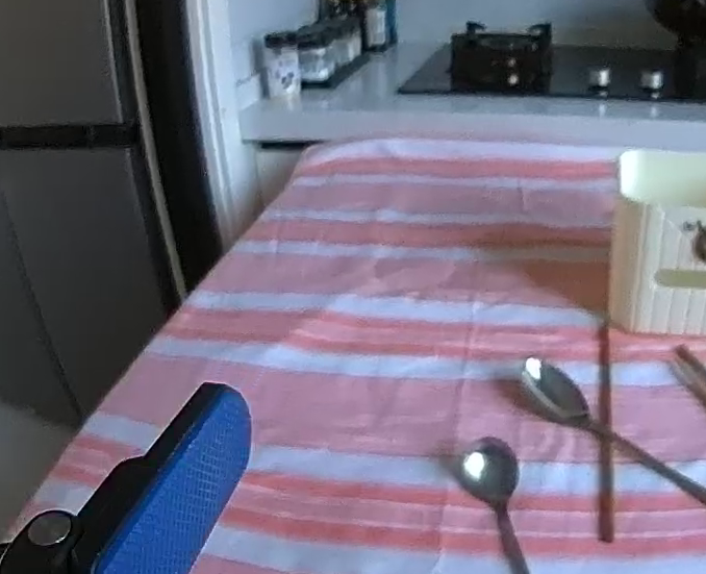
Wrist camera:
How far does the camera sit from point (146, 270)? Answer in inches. Depth: 46.5 inches.
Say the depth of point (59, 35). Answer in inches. Approximately 39.4 inches.
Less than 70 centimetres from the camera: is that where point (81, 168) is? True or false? False.
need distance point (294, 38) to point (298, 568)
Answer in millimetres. Roughly 866 millimetres.
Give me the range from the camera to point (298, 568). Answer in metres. It's 0.368 metres away.
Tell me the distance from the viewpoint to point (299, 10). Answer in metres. It's roughly 1.203 metres from the lens.
